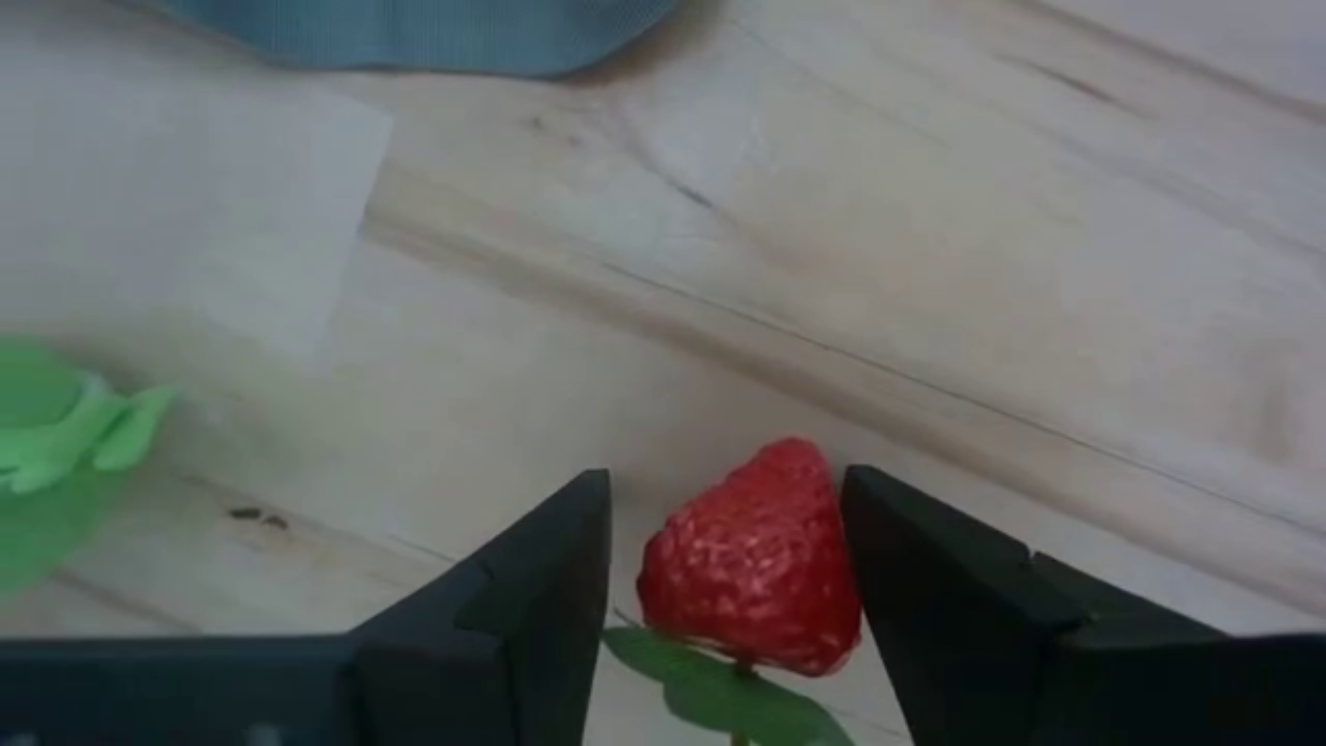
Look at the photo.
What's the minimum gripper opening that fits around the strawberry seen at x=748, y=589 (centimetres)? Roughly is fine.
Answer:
3 cm
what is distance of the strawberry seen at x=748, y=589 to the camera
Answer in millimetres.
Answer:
92 mm
